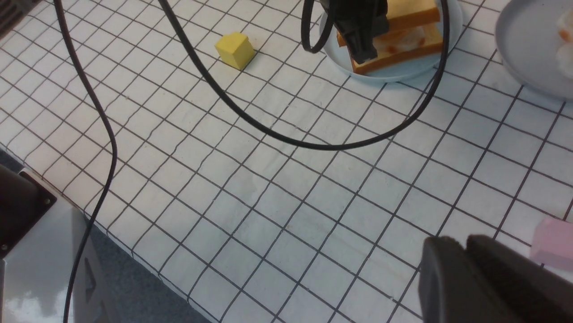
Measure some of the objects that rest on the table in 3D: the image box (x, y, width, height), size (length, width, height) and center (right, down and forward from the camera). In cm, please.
1. yellow cube: [215, 32, 40, 38]; [4.0, 3.7, 3.5]; [-7.2, -15.6, 58.5] cm

